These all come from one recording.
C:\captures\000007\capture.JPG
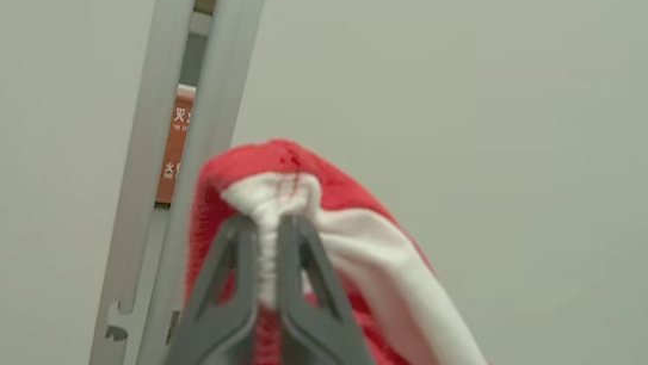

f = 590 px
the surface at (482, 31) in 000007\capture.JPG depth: 61 centimeters
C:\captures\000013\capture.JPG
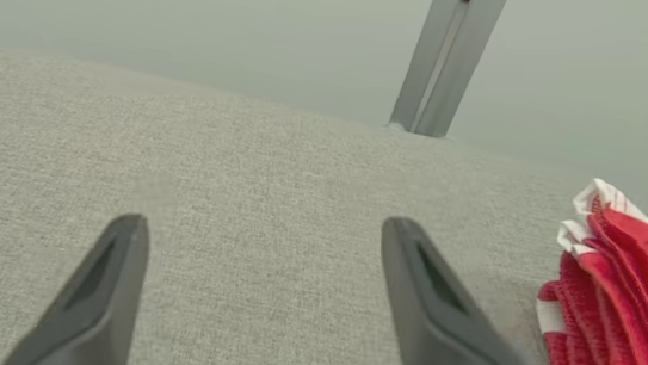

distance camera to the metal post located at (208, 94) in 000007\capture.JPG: 48 centimeters
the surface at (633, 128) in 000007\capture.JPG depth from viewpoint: 76 centimeters
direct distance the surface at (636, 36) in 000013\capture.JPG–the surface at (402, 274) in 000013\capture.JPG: 75 centimeters
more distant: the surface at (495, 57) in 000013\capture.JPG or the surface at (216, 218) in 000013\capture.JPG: the surface at (495, 57) in 000013\capture.JPG
